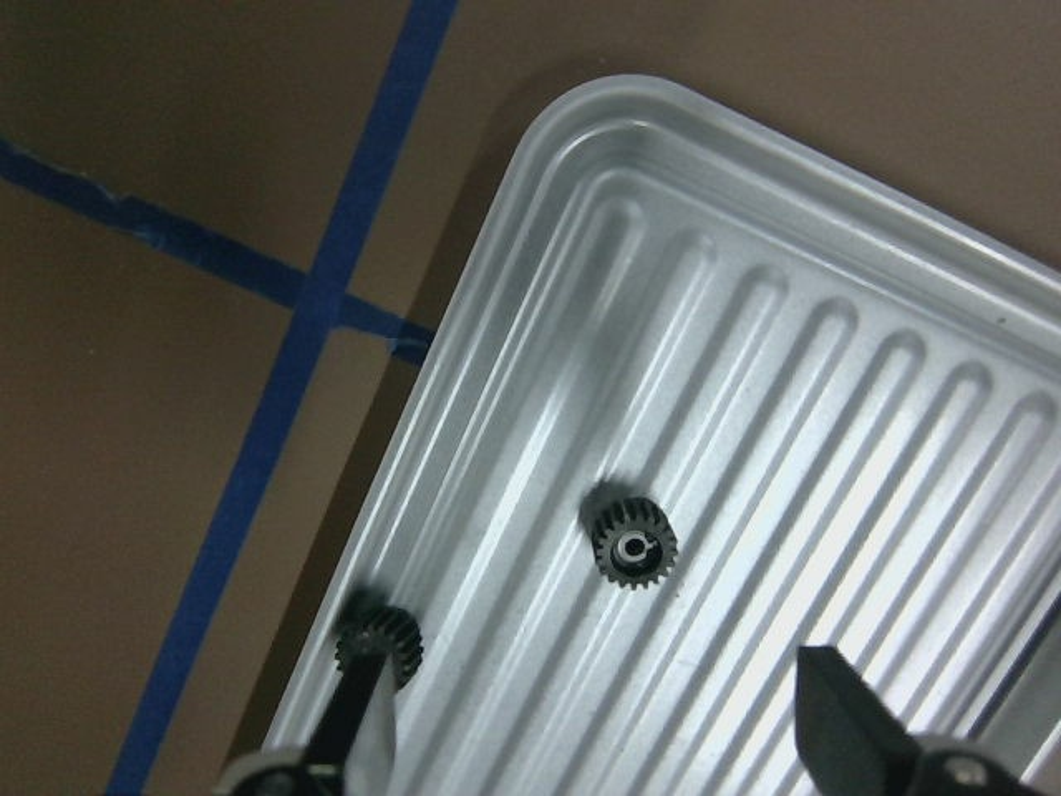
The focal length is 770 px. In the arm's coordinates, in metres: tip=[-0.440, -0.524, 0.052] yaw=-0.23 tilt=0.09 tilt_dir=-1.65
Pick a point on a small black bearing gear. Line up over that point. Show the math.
Small black bearing gear: pixel (635, 543)
Going straight down, the gripper lands at: (576, 580)
Gap right in the image ≈ 0.014 m
Gap up in the image ≈ 0.014 m
Image right, in the arm's axes = (cos(yaw), sin(yaw)) = (cos(-0.23), sin(-0.23)) = (0.974, -0.228)
Image up, in the arm's axes = (-sin(yaw), cos(yaw)) = (0.228, 0.974)
Move = gap right × image right + gap up × image up = 0.014 × (0.974, -0.228) + 0.014 × (0.228, 0.974) = (0.017, 0.010) m
Target = tip + move = (-0.440, -0.524) + (0.017, 0.010) = (-0.423, -0.514) m
Distance to move = √(0.017² + 0.010²) = 0.01972 m
Lined up to begin with (within 0.02 m)? 0.01972 < 0.02, so yes
